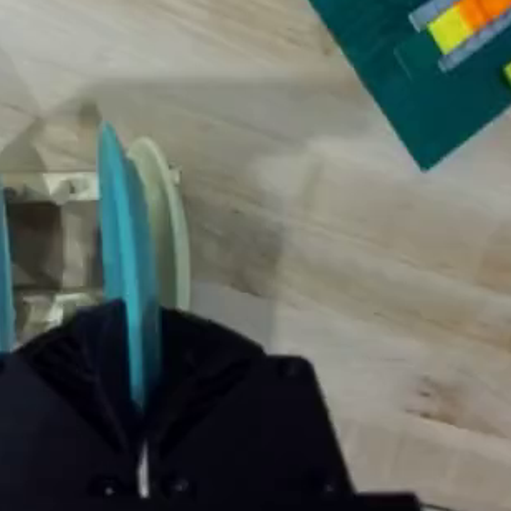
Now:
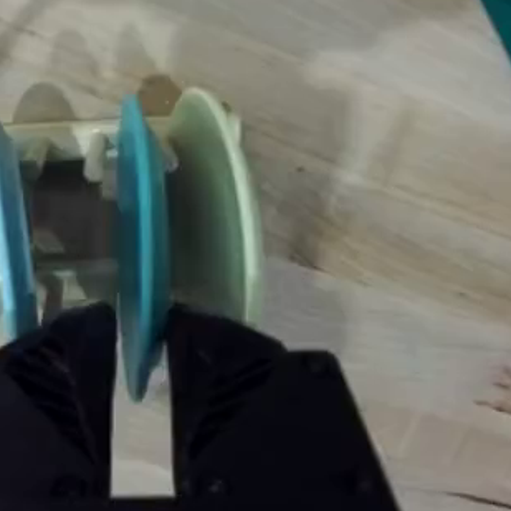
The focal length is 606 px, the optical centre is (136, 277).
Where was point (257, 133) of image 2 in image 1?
[199, 183]
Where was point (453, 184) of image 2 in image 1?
[359, 220]
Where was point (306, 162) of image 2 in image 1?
[239, 205]
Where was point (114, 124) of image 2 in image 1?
[82, 176]
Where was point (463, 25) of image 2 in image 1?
[350, 96]
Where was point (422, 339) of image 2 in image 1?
[350, 354]
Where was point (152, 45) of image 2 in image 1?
[110, 116]
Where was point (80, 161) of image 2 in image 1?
[48, 202]
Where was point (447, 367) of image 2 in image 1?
[374, 379]
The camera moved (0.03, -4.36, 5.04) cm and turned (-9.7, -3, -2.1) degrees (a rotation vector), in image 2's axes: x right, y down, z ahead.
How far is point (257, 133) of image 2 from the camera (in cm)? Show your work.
In image 1: (199, 183)
Lens distortion: small
With the camera's turn undone = (199, 183) rotated by (9.7, 3, 2.1) degrees = (240, 76)
Parallax in y = 76 − 133 = -57 px
Pixels from centre = 76 − 277 = -201 px
Depth = (focal length × move down − pixels from centre × move ahead) / parallax = (606 × (-4.36) − (-201) × 5.04) / (-57) = (-2642.16 − (-1013.04)) / (-57) = -1629.12 / (-57) = 28.6 cm
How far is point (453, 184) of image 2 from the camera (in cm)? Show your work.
In image 1: (359, 220)
Lens distortion: small
With the camera's turn undone = (359, 220) rotated by (9.7, 3, 2.1) degrees = (407, 121)
Parallax in y = 121 − 184 = -63 px
Pixels from centre = 121 − 277 = -156 px
Depth = (focal length × move down − pixels from centre × move ahead) / parallax = (606 × (-4.36) − (-156) × 5.04) / (-63) = (-2642.16 − (-786.24)) / (-63) = -1855.92 / (-63) = 29.5 cm
